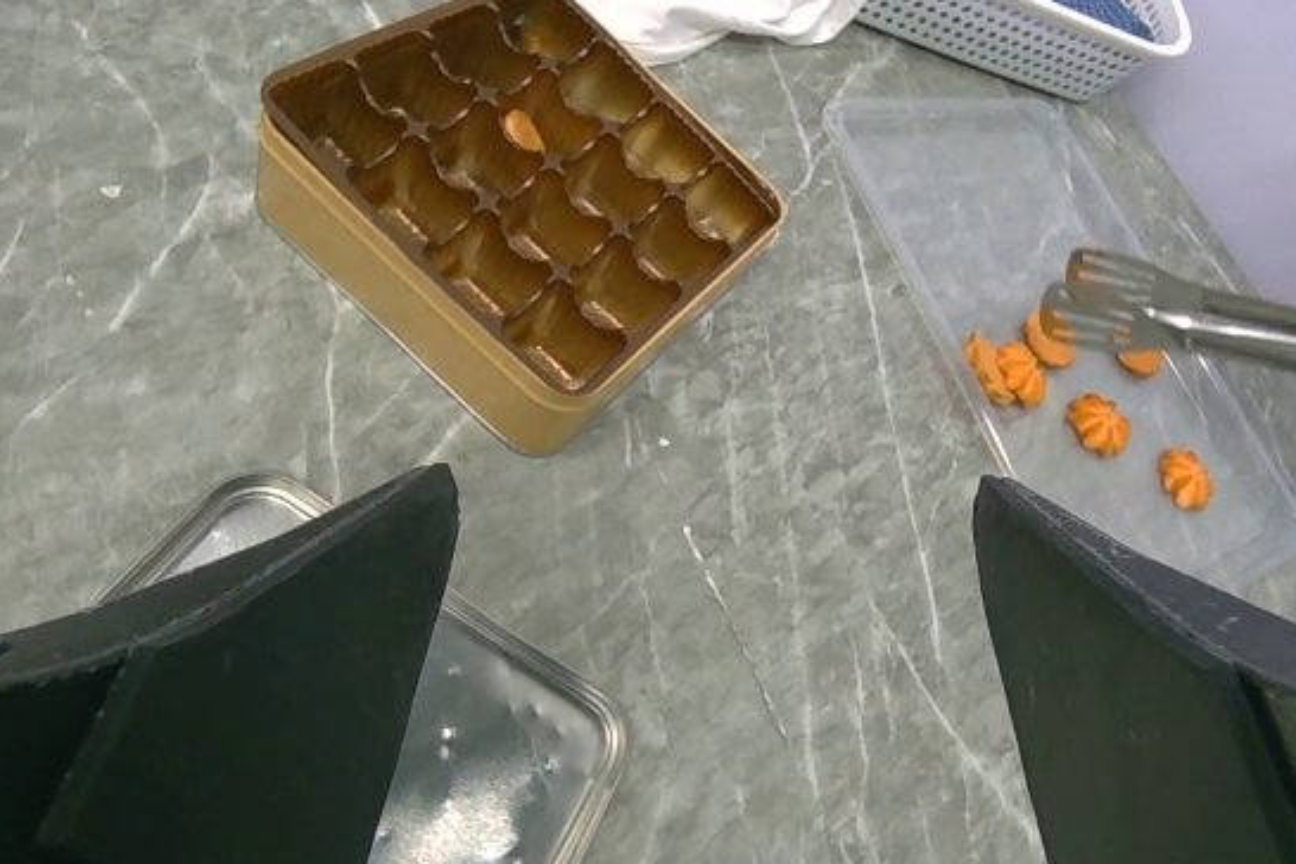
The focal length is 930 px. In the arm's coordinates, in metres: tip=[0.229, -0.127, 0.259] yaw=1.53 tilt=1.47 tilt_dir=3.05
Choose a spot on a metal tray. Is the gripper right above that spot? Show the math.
Metal tray: pixel (518, 760)
Spot straight below the gripper: (431, 761)
Gap right in the picture ≈ 0.032 m
Gap up in the picture ≈ 0.003 m
Picture right, in the arm's axes = (cos(yaw), sin(yaw)) = (cos(1.53), sin(1.53)) = (0.041, 0.999)
Picture up, in the arm's axes = (-sin(yaw), cos(yaw)) = (-0.999, 0.041)
Move = gap right × picture right + gap up × picture up = 0.032 × (0.041, 0.999) + 0.003 × (-0.999, 0.041) = (-0.002, 0.032) m
New position = tip + move = (0.229, -0.127) + (-0.002, 0.032) = (0.227, -0.095) m
Length of the move = √((-0.002)² + 0.032²) = 0.032 m
Lined up (within 0.02 m)? 0.032 ≥ 0.02, so no
